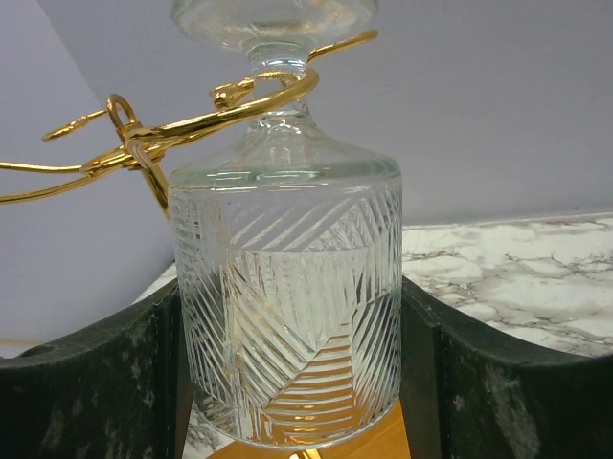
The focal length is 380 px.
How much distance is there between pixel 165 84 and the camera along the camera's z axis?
67.0 cm

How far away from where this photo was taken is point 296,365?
9.2 cm

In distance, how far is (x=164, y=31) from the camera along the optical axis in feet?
2.004

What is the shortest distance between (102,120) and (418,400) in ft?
2.725

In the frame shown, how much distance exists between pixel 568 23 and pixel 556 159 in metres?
0.171

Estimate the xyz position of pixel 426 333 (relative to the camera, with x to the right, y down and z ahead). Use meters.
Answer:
(0.029, 0.025, 0.093)

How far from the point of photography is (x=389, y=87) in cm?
54.1

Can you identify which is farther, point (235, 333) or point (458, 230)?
point (458, 230)

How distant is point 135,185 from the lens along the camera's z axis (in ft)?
2.649

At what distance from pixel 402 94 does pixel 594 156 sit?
271 mm

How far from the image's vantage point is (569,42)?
443mm

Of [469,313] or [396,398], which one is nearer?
[396,398]

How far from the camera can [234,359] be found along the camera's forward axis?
0.308 feet

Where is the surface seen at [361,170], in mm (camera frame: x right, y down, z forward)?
(13, -15, 91)

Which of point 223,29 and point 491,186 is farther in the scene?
point 491,186

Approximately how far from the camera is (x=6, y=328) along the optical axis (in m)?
0.577

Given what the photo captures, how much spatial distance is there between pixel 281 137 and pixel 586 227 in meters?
0.566

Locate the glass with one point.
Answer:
(287, 220)
